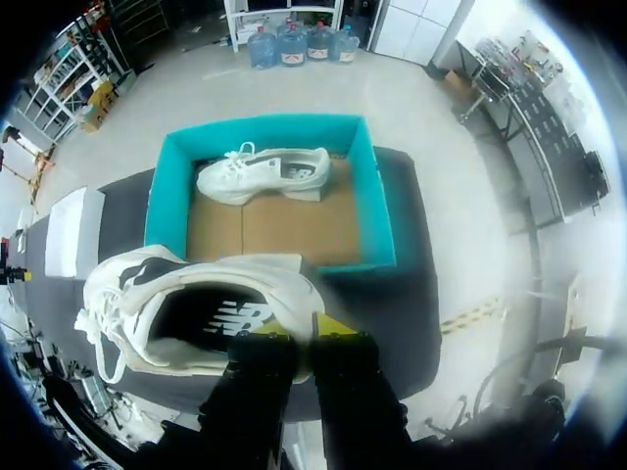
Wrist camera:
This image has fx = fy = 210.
the camera and point 384,295 less than 3 feet apart? (Y/N)

Y.

How far is point 442,93 from me, looking through this camera in feet?

~5.4 feet.

Tell me how far it is between point 331,105 and point 195,389. Report lengths in feet.

~6.2 feet.

What's the straight distance from point 347,309 over to point 282,90 in feet?

~5.9 feet.

How much distance separates the camera from point 282,90 in feet?

~4.8 feet.

What's the depth to point 347,309 in feet?

~1.4 feet.

